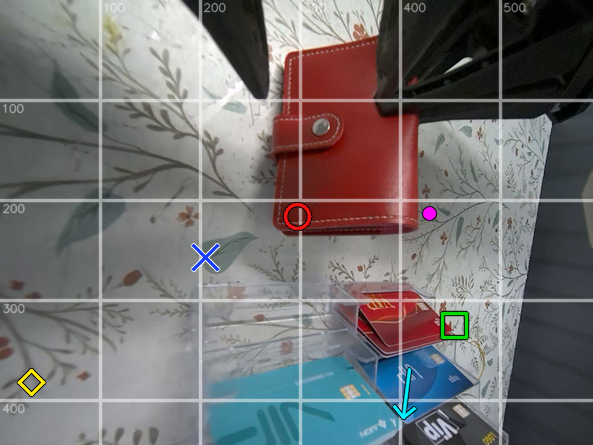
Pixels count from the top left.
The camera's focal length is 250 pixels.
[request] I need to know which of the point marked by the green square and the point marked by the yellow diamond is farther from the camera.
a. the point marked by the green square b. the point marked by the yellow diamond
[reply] a
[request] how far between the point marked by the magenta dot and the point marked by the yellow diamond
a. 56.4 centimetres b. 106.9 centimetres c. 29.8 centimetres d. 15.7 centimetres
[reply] c
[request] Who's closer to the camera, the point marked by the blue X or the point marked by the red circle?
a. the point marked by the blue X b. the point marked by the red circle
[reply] b
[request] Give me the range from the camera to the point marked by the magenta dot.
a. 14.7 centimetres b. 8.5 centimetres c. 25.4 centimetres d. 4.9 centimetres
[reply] c
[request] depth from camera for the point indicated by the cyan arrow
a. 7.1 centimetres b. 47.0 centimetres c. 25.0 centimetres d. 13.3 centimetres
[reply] d
